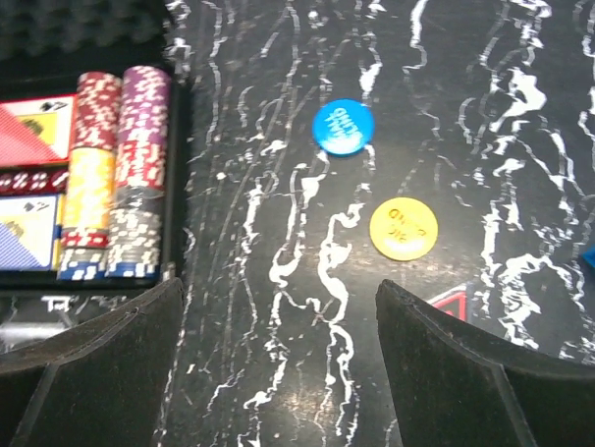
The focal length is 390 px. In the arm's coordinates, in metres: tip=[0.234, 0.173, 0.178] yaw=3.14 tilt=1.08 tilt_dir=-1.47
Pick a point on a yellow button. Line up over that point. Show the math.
Yellow button: at (404, 229)
Where the gripper would land: (319, 307)
Offset right in the picture ≈ 0.068 m
Offset up in the picture ≈ 0.059 m
Picture right, in the arm's axes = (cos(yaw), sin(yaw)) = (cos(3.14), sin(3.14)) = (-1.000, 0.002)
Picture up, in the arm's axes = (-sin(yaw), cos(yaw)) = (-0.002, -1.000)
Move = offset right * picture right + offset up * picture up = 0.068 * (-1.000, 0.002) + 0.059 * (-0.002, -1.000) = (-0.068, -0.059) m
New position = tip + move = (0.234, 0.173) + (-0.068, -0.059) = (0.166, 0.114) m
Distance to move = sqrt((-0.068)^2 + (-0.059)^2) = 0.090 m
Already lined up (within 0.02 m)? 0.090 >= 0.02, so no
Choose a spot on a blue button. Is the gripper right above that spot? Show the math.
Blue button: at (344, 127)
Where the gripper would land: (319, 307)
Offset right in the picture ≈ 0.025 m
Offset up in the picture ≈ 0.148 m
Picture right, in the arm's axes = (cos(yaw), sin(yaw)) = (cos(3.14), sin(3.14)) = (-1.000, 0.002)
Picture up, in the arm's axes = (-sin(yaw), cos(yaw)) = (-0.002, -1.000)
Move = offset right * picture right + offset up * picture up = 0.025 * (-1.000, 0.002) + 0.148 * (-0.002, -1.000) = (-0.025, -0.148) m
New position = tip + move = (0.234, 0.173) + (-0.025, -0.148) = (0.209, 0.025) m
Distance to move = sqrt((-0.025)^2 + (-0.148)^2) = 0.150 m
Lined up (within 0.02 m)? 0.150 >= 0.02, so no
